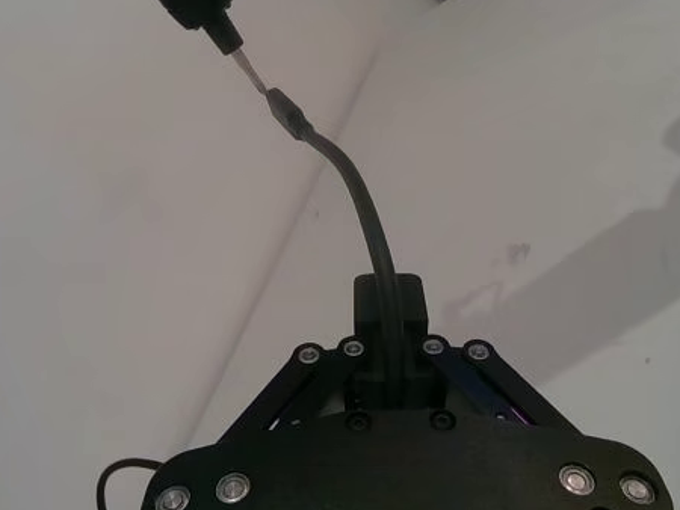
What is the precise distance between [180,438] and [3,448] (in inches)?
5.44

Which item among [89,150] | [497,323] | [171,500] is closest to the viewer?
[171,500]

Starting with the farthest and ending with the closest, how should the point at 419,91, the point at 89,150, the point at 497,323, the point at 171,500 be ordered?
the point at 419,91 → the point at 89,150 → the point at 497,323 → the point at 171,500

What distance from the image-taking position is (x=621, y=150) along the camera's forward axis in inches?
16.03

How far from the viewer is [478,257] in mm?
422

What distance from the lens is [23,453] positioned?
17.90 inches

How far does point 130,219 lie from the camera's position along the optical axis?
55.5cm

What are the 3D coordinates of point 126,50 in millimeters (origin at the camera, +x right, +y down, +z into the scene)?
(-211, -202, 581)

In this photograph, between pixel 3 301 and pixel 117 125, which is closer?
pixel 3 301

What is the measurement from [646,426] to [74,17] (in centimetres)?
56.0

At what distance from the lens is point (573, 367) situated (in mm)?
312

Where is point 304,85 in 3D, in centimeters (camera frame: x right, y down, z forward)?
(-4.6, -22.0, 75.9)

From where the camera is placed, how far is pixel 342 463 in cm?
11.5

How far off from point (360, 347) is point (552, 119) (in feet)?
1.29

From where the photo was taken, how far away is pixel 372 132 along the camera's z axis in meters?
0.70

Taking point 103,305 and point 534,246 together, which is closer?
point 534,246

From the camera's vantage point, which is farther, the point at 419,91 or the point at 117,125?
the point at 419,91

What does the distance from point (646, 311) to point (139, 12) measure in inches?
21.26

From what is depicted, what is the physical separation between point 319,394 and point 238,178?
52.5cm

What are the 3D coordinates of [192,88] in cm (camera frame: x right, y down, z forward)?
(-15.7, -17.8, 62.9)

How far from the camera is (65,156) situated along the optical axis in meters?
0.53

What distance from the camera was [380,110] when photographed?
73.3cm

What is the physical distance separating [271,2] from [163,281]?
15.43 inches
